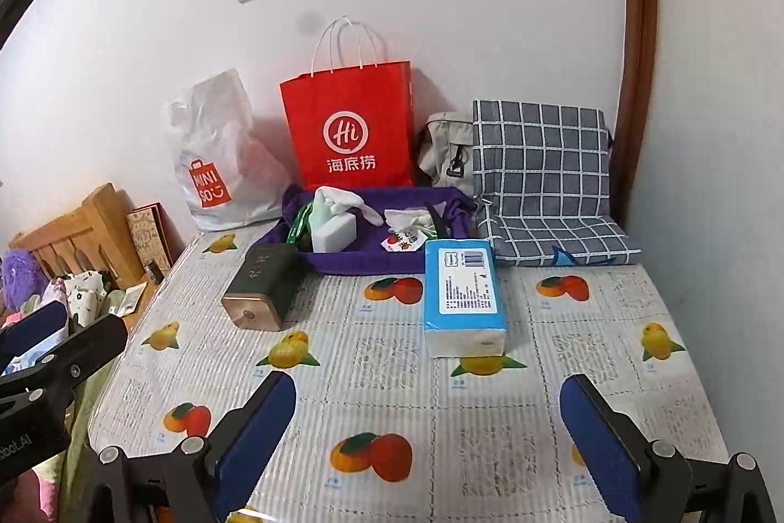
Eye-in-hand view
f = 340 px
Compare the blue-and-white box at [465, 323] and the grey checked bag at [541, 160]. Which is longer in real life?
grey checked bag
To end up at the blue-and-white box at [465, 323], does the grey checked bag at [541, 160] have to move farther from the camera or closer to it?
closer
The blue-and-white box at [465, 323] remains still. In the picture, must the grey checked bag at [541, 160] travel down or up to get to it?
down
